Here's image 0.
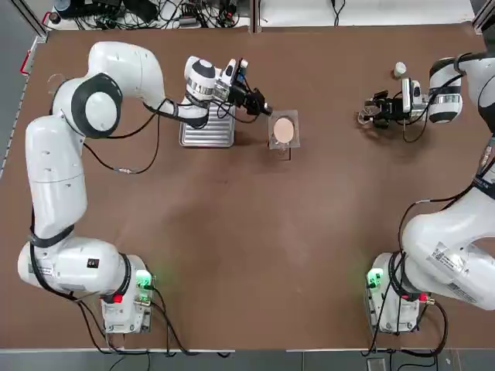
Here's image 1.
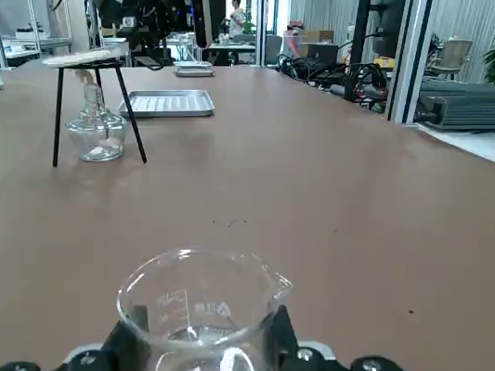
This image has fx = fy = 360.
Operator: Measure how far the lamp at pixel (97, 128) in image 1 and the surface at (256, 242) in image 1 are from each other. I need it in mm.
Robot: Approximately 280 mm.
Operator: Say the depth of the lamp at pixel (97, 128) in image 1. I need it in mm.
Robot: Approximately 456 mm.
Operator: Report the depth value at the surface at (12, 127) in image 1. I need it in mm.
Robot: Approximately 621 mm.
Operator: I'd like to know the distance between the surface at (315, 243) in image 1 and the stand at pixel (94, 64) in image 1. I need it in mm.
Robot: Approximately 323 mm.
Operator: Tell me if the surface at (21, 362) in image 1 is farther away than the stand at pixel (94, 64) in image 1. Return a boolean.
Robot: False
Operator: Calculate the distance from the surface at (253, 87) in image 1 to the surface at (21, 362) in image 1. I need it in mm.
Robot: Approximately 1083 mm.
